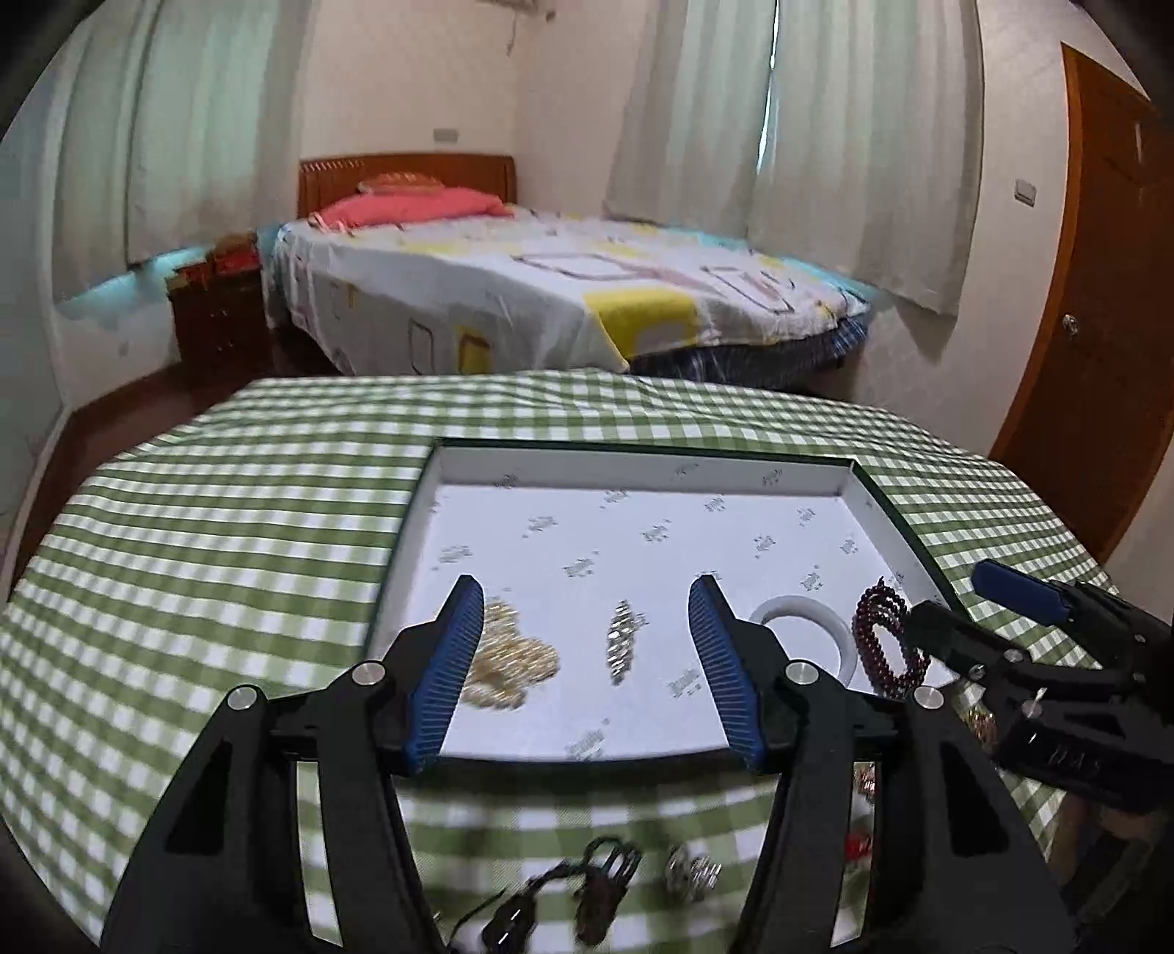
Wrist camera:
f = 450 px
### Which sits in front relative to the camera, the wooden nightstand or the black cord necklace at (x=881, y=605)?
the black cord necklace

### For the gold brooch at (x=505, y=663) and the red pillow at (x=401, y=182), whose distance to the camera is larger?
the red pillow

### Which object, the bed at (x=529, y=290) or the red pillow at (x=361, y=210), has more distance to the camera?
the red pillow

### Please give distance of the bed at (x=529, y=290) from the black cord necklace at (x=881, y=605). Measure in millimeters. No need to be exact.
541 mm

